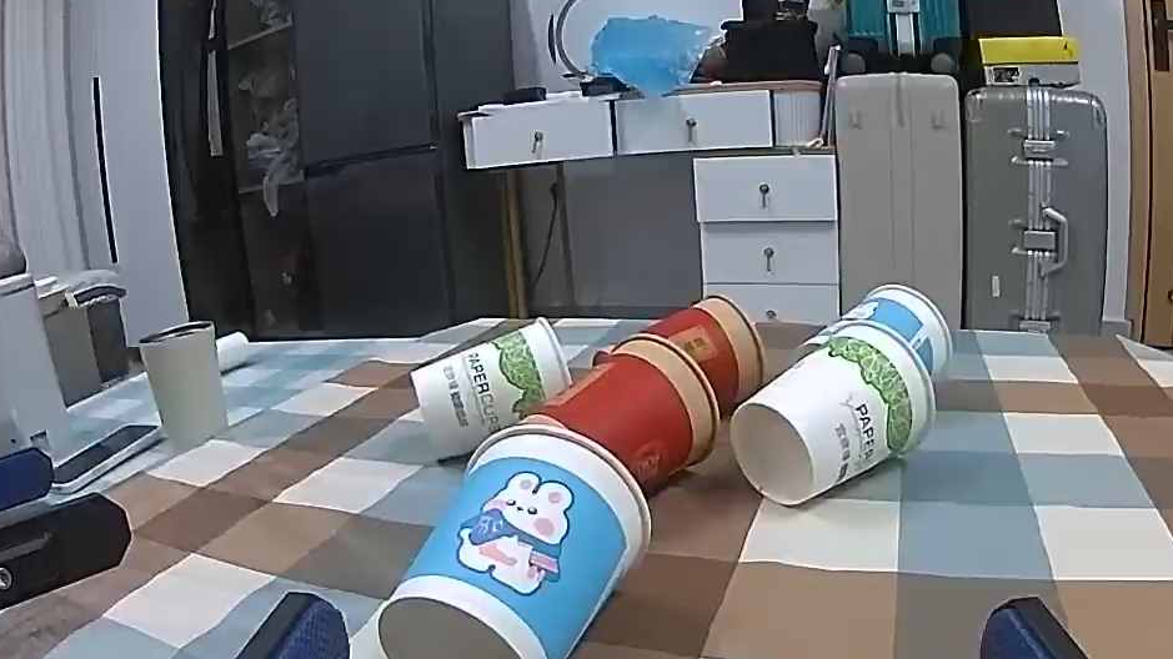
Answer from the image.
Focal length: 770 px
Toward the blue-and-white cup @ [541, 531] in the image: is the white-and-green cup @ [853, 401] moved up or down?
down
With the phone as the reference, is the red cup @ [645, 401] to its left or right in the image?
right
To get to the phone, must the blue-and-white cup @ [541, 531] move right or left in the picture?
left
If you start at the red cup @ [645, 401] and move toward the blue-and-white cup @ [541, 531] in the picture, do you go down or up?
down
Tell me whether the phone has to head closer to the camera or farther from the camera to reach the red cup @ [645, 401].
closer
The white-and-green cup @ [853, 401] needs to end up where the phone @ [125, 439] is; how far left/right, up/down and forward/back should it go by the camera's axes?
left: 84.8 centimetres / down: 6.2 centimetres / forward: 52.2 centimetres
